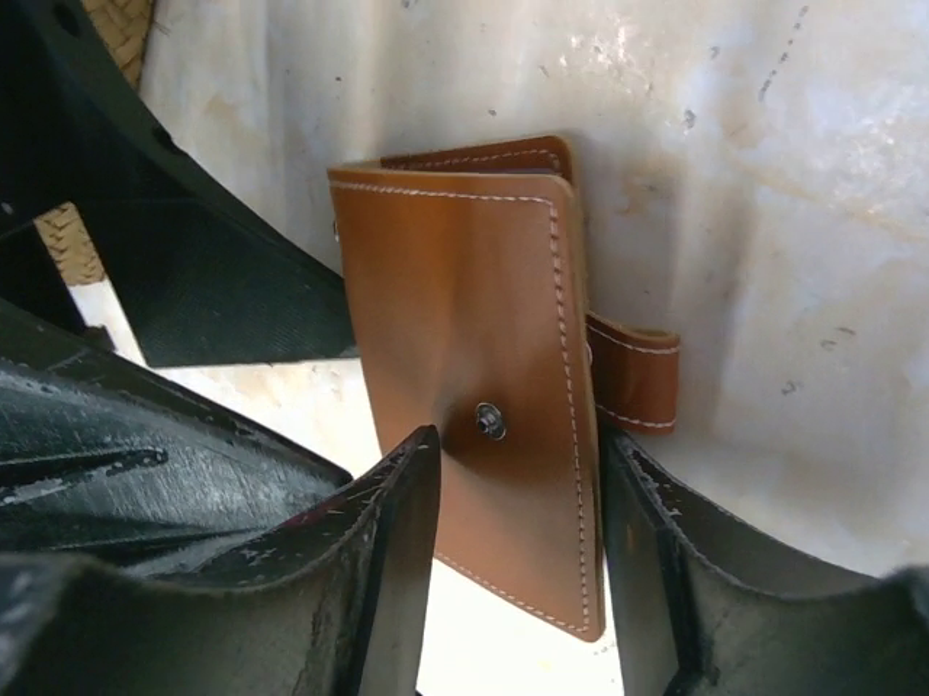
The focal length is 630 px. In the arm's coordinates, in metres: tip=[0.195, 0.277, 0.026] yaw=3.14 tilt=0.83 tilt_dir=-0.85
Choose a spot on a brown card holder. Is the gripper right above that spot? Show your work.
Brown card holder: pixel (497, 363)
Spot straight below the gripper: (520, 438)
Offset right in the image: about 0.002 m
Offset up in the image: about 0.022 m
Image right, in the arm's axes = (cos(yaw), sin(yaw)) = (cos(3.14), sin(3.14)) = (-1.000, 0.002)
Image up, in the arm's axes = (-sin(yaw), cos(yaw)) = (-0.002, -1.000)
Move = offset right * image right + offset up * image up = 0.002 * (-1.000, 0.002) + 0.022 * (-0.002, -1.000) = (-0.002, -0.022) m
Goal = tip + move = (0.195, 0.277) + (-0.002, -0.022) = (0.193, 0.255) m
Distance to move = sqrt((-0.002)^2 + (-0.022)^2) = 0.022 m
Lined up (within 0.02 m)? 0.022 >= 0.02, so no
